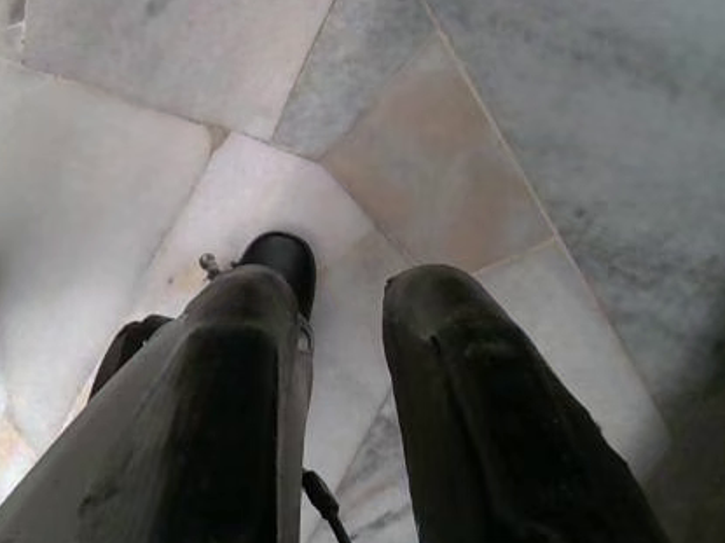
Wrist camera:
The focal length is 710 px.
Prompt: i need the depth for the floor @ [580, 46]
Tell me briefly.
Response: I'd say 62.9 cm.

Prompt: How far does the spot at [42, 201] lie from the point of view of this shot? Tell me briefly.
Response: Somewhere near 61.6 cm.

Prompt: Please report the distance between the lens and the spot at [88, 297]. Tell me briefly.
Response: Close to 63.1 cm.

